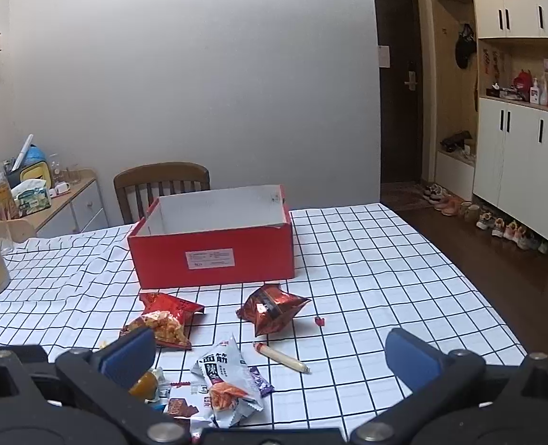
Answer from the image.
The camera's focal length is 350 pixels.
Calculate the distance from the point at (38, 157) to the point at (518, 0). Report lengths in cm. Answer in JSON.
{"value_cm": 283}
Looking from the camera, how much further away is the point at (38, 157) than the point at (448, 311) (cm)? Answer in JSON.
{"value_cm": 77}
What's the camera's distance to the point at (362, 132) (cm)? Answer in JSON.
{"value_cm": 152}
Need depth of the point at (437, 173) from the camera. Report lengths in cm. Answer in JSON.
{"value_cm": 308}
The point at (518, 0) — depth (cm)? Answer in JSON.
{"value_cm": 154}
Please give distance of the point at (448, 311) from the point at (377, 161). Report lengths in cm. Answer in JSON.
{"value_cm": 119}
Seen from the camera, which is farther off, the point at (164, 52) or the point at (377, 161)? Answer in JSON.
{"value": "point at (377, 161)"}
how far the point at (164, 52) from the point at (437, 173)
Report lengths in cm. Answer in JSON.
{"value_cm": 269}
